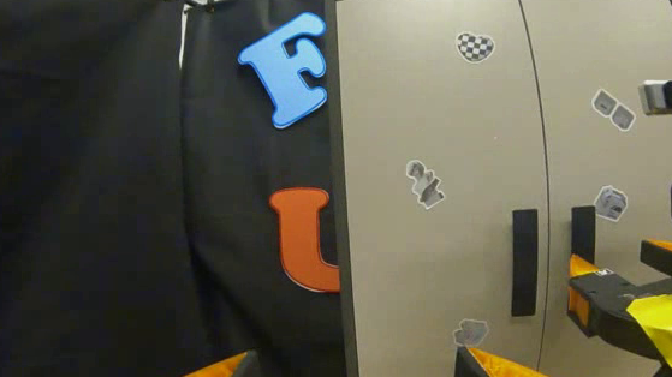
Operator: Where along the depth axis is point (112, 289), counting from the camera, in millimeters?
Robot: Approx. 735 millimeters.
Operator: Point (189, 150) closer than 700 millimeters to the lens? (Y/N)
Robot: N.
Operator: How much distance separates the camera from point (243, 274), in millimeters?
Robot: Approx. 981 millimeters.
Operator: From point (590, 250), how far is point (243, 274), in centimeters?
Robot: Approx. 83.5 centimeters.
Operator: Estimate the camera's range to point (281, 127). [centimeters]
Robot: Approx. 96.6 centimeters.
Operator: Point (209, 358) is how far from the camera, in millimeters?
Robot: Approx. 932 millimeters.
